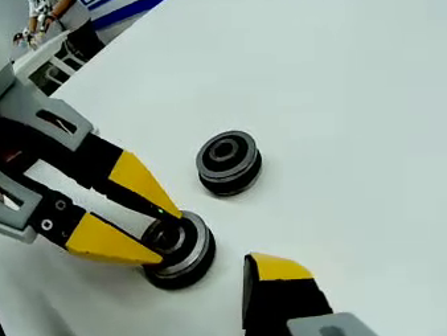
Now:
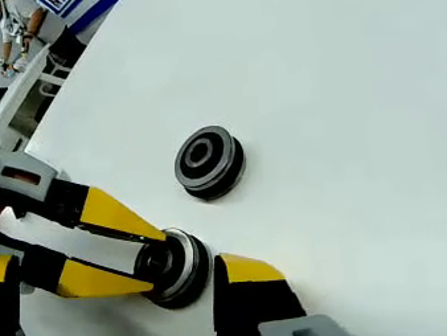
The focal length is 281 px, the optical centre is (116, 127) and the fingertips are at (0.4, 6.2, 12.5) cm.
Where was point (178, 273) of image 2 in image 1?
[186, 253]
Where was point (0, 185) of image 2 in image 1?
[32, 125]
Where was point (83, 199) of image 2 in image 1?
[115, 159]
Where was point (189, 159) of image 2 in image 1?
[214, 153]
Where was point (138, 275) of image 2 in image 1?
[148, 246]
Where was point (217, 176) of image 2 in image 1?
[236, 174]
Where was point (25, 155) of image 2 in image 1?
[63, 104]
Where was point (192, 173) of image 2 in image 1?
[212, 166]
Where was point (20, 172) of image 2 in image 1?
[55, 118]
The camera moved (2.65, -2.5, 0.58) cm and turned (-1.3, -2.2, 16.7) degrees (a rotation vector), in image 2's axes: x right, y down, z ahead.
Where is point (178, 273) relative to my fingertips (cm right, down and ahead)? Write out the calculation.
Match in image 1: (186, 253)
Lens distortion: too large to triangulate
Depth by eye ≈ 12.1 cm
Right of the camera ≈ 3.0 cm
Down from the camera ≈ 7.1 cm
Offset = (right, down, depth) − fingertips = (3.0, 7.1, 12.1) − (0.4, 6.2, 12.5) = (2.6, 0.9, -0.4) cm
Is that point where the fingertips would close? maybe
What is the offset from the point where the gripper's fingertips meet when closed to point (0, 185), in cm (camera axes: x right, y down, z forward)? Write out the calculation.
Match in image 1: (32, 125)
Lens distortion: too large to triangulate
Depth by eye ≈ 15.1 cm
Right of the camera ≈ -6.7 cm
Down from the camera ≈ 3.4 cm
Offset = (right, down, depth) − fingertips = (-6.7, 3.4, 15.1) − (0.4, 6.2, 12.5) = (-7.1, -2.8, 2.6) cm
Is that point where the fingertips would close? no
